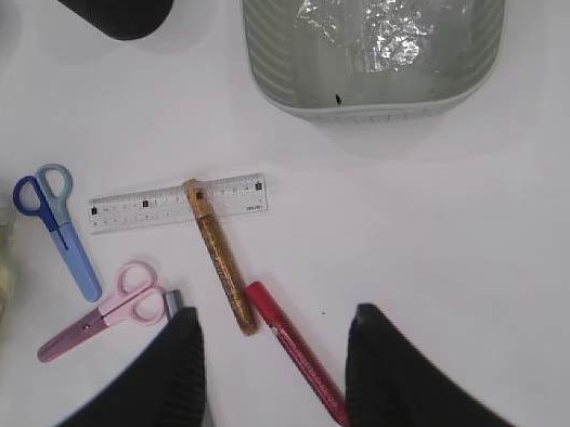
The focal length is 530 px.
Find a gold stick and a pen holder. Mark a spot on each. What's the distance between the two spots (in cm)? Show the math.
Gold stick: at (216, 243), depth ≈ 41.1 cm
Pen holder: at (127, 2), depth ≈ 39.5 cm
Gap across the image ≈ 19.0 cm
Depth gap = 41.1 − 39.5 = 1.6 cm
Straight-line distance = √(gap across the image² + depth gap²) = √(19.0² + 1.6²) = 19.1 cm
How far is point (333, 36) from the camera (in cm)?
40.3
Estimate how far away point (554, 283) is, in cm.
36.5
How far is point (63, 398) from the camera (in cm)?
45.2
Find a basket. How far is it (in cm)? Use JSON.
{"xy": [298, 75], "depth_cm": 40.7}
